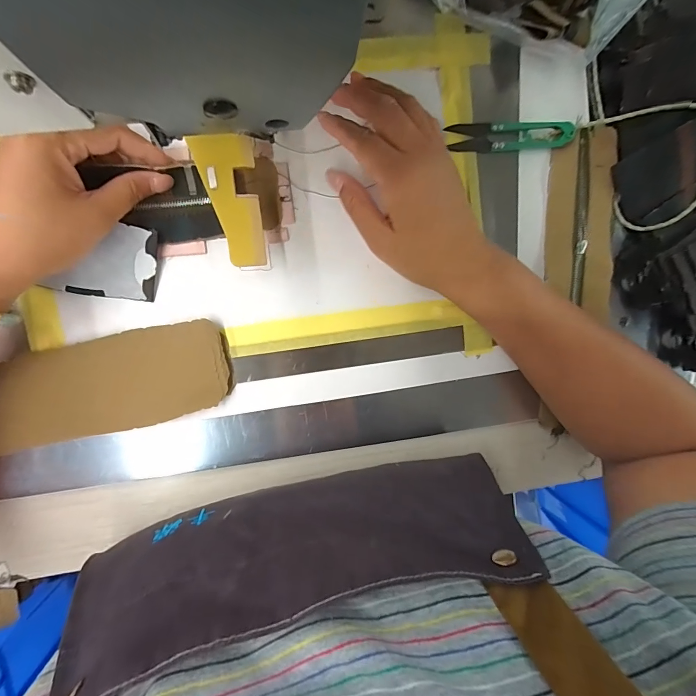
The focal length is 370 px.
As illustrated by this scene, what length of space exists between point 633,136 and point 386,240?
0.23 meters

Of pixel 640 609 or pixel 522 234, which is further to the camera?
pixel 522 234

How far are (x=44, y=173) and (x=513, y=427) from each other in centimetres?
39.0

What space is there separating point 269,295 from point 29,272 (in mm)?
148

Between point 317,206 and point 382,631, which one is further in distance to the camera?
point 317,206

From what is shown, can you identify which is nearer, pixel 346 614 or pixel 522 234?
pixel 346 614

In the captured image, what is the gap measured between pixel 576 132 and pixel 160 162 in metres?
0.33

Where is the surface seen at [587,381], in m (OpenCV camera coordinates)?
(0.176, 0.024, 0.271)

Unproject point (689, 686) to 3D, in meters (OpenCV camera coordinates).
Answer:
(0.140, 0.139, 0.151)

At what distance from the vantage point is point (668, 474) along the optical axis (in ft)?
0.89

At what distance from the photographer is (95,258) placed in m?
0.27

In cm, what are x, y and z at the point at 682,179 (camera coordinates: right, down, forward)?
(27.7, -14.0, 30.7)

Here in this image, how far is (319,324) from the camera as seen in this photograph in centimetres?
30.0

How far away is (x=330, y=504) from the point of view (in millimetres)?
238

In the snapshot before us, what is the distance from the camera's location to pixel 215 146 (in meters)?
0.25

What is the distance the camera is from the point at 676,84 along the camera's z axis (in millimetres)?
282

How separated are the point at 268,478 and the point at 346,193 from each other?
234mm

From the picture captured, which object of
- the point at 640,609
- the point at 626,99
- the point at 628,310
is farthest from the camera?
the point at 628,310

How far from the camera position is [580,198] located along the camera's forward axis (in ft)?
1.02

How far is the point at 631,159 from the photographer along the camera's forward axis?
11.88 inches

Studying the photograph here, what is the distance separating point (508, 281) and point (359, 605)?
0.22 metres

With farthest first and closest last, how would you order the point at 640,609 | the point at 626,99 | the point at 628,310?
the point at 628,310 → the point at 626,99 → the point at 640,609

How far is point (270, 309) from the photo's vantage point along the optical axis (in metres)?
0.30
